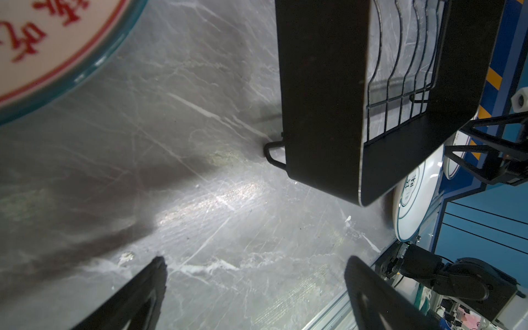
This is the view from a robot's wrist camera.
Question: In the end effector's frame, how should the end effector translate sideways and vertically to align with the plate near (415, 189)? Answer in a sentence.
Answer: Aligning the claw with the plate near (415, 189) in the gripper's own frame takes 328 millimeters right and 129 millimeters down.

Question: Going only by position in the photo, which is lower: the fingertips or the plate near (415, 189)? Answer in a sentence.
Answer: In the photo, the fingertips appear lower than the plate near (415, 189).

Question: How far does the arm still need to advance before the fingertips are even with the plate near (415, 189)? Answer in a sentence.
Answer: The forward distance from the fingertips along the gripper's pointing direction to the plate near (415, 189) is 249 millimeters.

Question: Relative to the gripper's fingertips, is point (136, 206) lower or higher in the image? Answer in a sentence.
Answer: In the image, point (136, 206) appears higher than the gripper's fingertips.

